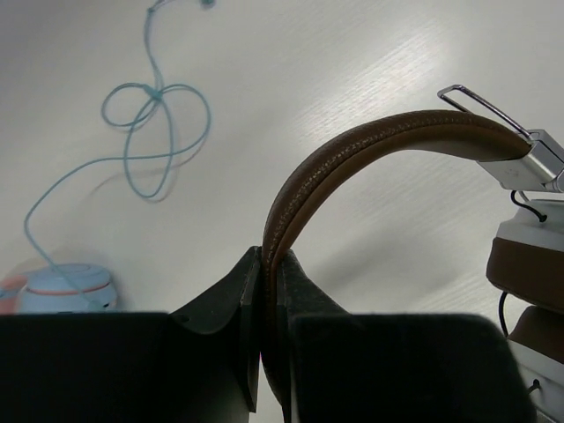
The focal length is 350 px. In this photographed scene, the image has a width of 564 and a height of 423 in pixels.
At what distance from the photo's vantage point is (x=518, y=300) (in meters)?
0.304

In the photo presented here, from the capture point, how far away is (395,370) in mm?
31

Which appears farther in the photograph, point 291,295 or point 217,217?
point 217,217

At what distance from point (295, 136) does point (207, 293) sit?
0.864 feet

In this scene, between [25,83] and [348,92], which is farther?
[25,83]

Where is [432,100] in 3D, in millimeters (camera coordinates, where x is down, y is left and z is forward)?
(-107, -136, 314)

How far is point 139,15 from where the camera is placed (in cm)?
36.1

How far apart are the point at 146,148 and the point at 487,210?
33.8 cm

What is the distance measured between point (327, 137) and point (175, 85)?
166mm

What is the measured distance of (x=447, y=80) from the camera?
0.312 m

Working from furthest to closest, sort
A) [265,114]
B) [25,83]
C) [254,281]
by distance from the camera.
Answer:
[25,83], [265,114], [254,281]

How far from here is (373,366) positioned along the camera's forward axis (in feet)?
0.103

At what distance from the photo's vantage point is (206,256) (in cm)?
35.0

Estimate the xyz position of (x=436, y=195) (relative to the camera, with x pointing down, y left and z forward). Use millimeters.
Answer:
(-19, -139, 314)

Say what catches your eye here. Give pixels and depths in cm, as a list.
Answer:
- brown headband (370, 141): 12.1 cm

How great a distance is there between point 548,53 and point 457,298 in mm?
229

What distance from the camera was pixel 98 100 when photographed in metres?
0.369

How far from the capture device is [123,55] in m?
0.364
